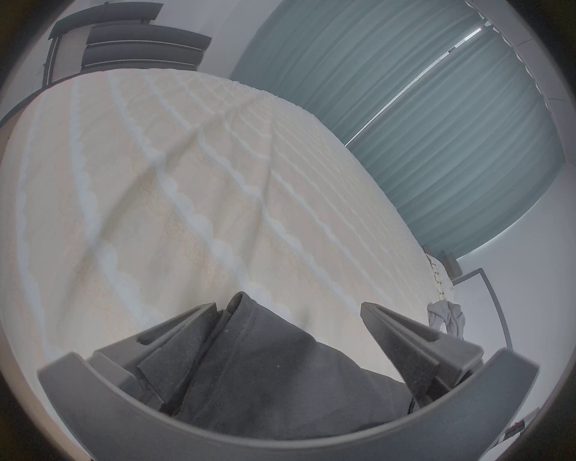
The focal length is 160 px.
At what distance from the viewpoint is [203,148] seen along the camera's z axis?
171mm

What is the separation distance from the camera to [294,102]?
1305 mm

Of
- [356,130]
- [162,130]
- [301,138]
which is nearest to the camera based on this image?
[162,130]

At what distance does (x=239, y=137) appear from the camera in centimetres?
23.4

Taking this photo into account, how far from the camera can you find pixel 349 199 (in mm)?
388

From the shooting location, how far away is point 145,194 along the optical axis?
10.3 centimetres

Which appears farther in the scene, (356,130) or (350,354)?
(356,130)

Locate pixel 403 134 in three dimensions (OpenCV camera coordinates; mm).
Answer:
(998, -834, 1012)

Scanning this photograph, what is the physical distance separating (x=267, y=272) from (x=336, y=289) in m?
0.10

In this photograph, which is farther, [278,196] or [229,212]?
[278,196]

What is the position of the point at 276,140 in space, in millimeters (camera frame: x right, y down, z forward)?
(-24, -195, 309)

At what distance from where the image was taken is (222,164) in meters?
0.18

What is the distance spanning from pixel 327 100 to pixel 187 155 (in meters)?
1.59

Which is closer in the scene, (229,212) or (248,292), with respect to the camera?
(248,292)

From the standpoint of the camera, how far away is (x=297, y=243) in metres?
0.19

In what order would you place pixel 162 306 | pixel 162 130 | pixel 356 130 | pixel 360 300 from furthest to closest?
pixel 356 130 > pixel 360 300 > pixel 162 130 > pixel 162 306

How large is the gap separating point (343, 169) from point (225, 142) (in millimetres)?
444

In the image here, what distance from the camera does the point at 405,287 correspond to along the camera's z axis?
1.189 feet

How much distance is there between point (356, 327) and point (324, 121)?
1.63 m

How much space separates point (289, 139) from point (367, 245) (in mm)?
316

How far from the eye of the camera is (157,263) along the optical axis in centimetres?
9.1

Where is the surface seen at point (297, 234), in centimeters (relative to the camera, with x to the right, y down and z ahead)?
(1.3, 0.4, 19.7)

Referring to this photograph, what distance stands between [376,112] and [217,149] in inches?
59.84
